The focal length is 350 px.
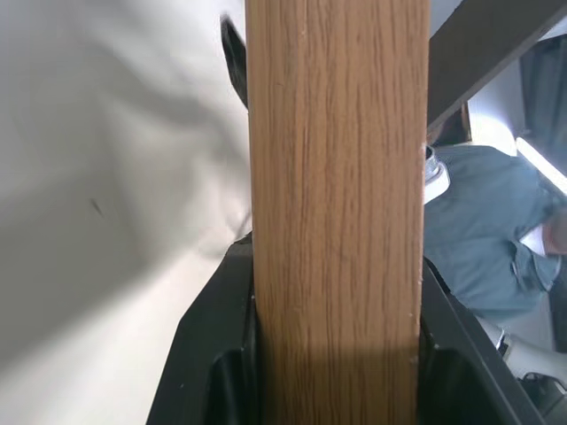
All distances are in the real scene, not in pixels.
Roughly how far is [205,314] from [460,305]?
0.154ft

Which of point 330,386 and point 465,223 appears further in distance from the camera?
point 465,223

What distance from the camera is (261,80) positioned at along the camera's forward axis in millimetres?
59

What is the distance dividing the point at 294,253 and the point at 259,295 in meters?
0.01

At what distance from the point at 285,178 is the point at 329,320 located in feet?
0.08

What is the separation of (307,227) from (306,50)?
29 millimetres

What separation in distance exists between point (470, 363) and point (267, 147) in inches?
1.87

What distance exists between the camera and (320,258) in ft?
0.19

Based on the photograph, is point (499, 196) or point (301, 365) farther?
point (499, 196)

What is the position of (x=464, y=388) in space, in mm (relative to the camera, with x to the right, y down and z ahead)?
(29, 28, 55)

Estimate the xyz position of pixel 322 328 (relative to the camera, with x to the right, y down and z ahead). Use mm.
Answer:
(7, 19, 59)

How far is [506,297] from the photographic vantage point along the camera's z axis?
0.89m

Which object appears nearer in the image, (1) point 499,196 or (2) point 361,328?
(2) point 361,328

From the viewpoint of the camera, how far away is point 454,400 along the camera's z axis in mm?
56

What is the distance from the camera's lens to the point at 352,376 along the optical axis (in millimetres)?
59

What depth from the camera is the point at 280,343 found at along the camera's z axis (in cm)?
6.0

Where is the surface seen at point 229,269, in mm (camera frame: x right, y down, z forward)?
(-11, 12, 72)

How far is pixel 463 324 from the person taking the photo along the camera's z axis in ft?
0.20

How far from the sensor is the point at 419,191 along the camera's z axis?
0.06 meters

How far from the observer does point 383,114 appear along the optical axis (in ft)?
0.19
